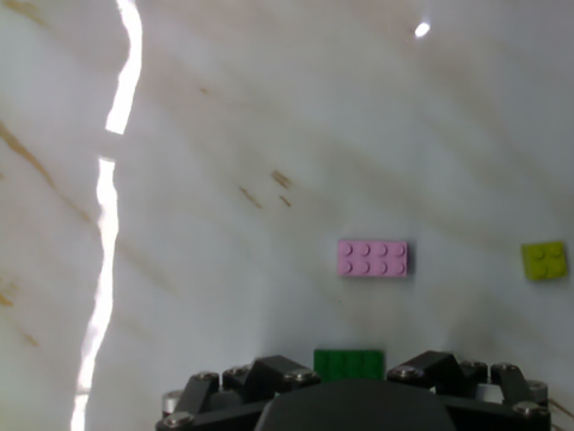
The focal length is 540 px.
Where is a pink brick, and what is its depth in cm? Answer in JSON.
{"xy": [368, 258], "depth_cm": 24.7}
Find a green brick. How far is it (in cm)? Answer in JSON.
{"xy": [340, 364], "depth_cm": 25.0}
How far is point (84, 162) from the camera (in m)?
0.255
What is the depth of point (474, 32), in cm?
25.9
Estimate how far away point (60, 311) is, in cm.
25.3
